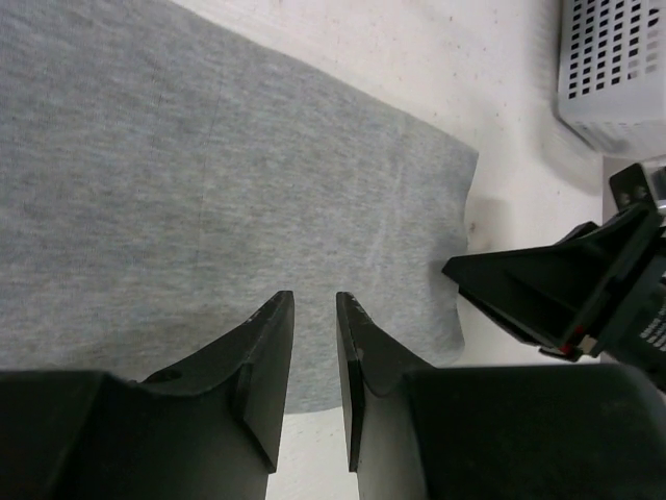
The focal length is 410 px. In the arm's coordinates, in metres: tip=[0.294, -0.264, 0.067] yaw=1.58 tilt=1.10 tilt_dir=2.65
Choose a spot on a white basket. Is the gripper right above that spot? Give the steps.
White basket: at (611, 89)
Spot straight below the gripper: (238, 293)
Offset right in the picture ≈ 0.361 m
Offset up in the picture ≈ 0.178 m
Picture right, in the arm's axes = (cos(yaw), sin(yaw)) = (cos(1.58), sin(1.58)) = (-0.009, 1.000)
Picture up, in the arm's axes = (-sin(yaw), cos(yaw)) = (-1.000, -0.009)
Move = offset right × picture right + offset up × picture up = 0.361 × (-0.009, 1.000) + 0.178 × (-1.000, -0.009) = (-0.181, 0.359) m
Target = tip + move = (0.294, -0.264) + (-0.181, 0.359) = (0.113, 0.095) m
Length of the move = √((-0.181)² + 0.359²) = 0.402 m
Lined up (within 0.02 m)? 0.402 ≥ 0.02, so no
